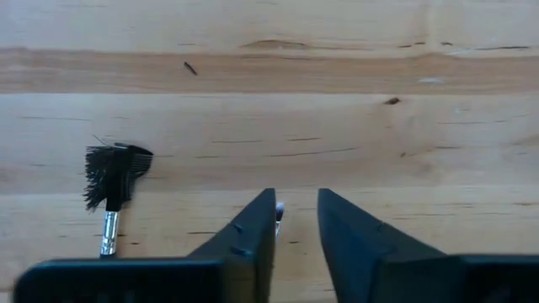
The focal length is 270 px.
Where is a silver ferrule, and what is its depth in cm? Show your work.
Location: (111, 215)
Edge pixels: (107, 254), (111, 211)
Apparent size = sqrt((111 - 107)**2 + (254 - 211)**2) = 43 px
True size ~ 2.1 cm
Depth = focal length * true size / apparent size = 270 * 2.1 / 43 = 13.2 cm
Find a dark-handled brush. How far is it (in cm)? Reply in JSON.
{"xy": [119, 163], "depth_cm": 11.8}
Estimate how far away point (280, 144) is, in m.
0.13
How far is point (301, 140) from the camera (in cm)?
12.6
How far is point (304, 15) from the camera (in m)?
0.12
